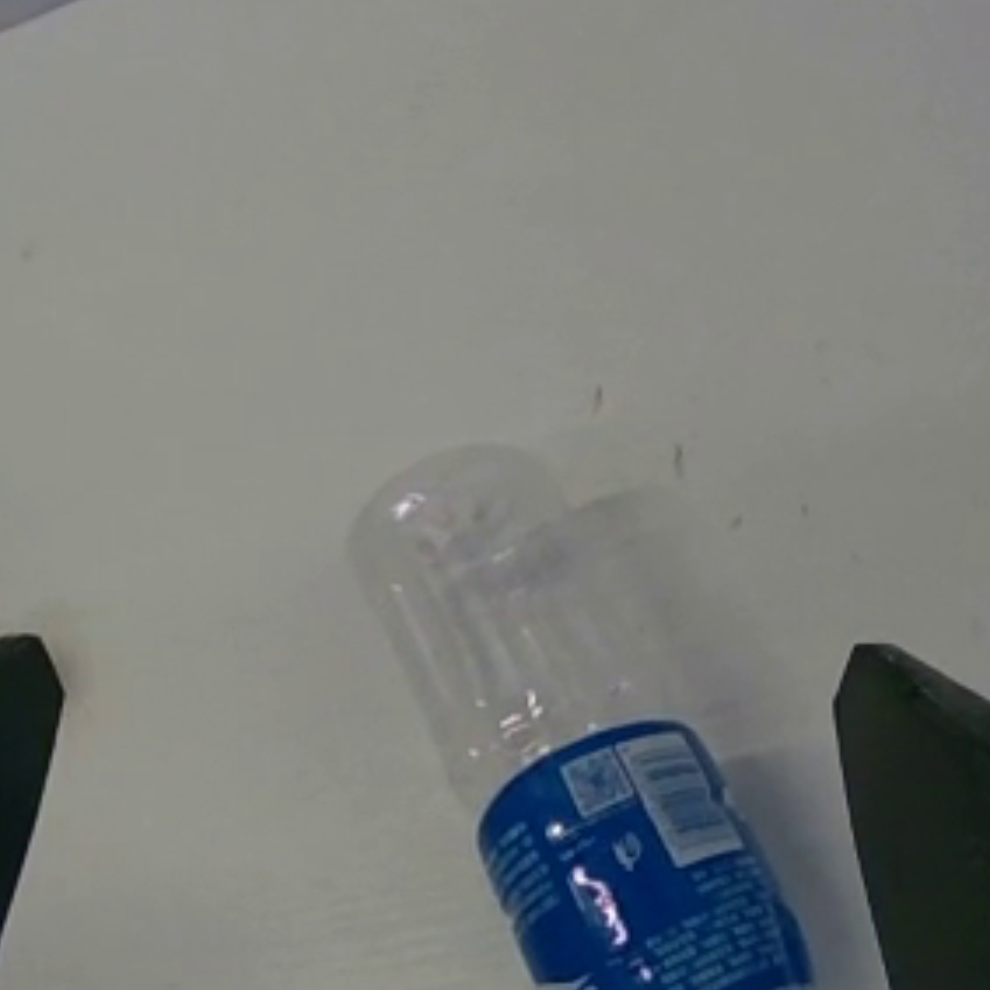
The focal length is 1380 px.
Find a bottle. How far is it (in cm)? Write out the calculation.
Location: (659, 942)
Edge pixels: (502, 899), (726, 800)
Span in pixels = √((726 − 502)² + (899 − 800)²) = 245 px
True span ≈ 5.8 cm
Distance = focal length × true span ÷ span in pixels = 1380 × 5.8 ÷ 245 = 32.7 cm
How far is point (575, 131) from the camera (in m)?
0.490
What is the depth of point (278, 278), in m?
0.513
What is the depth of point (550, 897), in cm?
31.7
